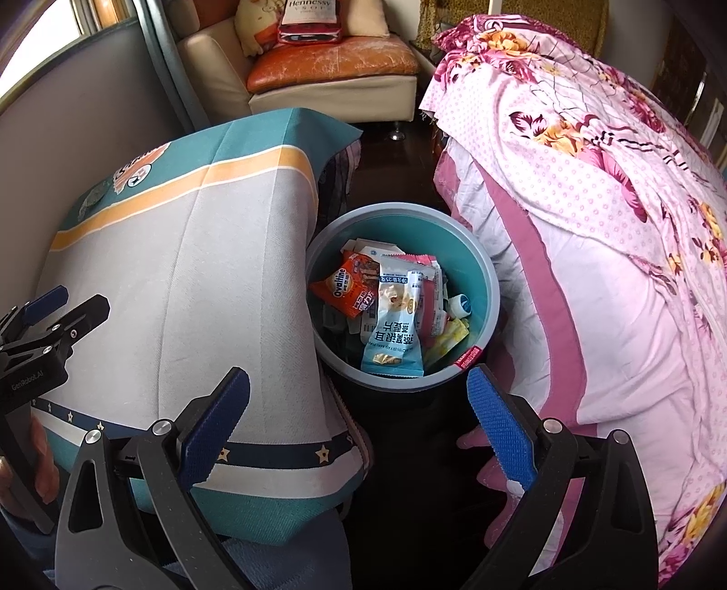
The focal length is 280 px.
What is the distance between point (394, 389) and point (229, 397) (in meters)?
0.193

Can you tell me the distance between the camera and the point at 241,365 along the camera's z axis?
0.217 metres

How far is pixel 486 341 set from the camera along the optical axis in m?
0.267

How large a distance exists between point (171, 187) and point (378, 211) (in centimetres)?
32.0

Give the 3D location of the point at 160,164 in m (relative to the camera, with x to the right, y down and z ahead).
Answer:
(-0.364, -0.234, 0.376)

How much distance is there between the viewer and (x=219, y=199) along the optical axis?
0.307 metres

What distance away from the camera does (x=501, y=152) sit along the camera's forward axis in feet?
1.030

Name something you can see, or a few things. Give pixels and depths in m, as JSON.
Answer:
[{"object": "bin", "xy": [492, 290], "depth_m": 0.294}]

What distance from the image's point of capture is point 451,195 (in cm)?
61.4

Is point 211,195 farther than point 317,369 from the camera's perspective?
Yes

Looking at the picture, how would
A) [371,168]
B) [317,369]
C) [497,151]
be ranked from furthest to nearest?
[371,168]
[497,151]
[317,369]

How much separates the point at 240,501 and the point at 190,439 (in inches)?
6.77

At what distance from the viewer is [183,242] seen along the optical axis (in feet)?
0.927

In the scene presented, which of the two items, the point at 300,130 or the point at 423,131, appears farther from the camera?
the point at 423,131

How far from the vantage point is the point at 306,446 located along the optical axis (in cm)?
19.1

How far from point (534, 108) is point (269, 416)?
488 millimetres

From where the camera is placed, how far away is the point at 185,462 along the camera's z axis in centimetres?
5.5

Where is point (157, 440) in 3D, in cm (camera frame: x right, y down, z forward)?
(-5.8, 4.2, 5.6)
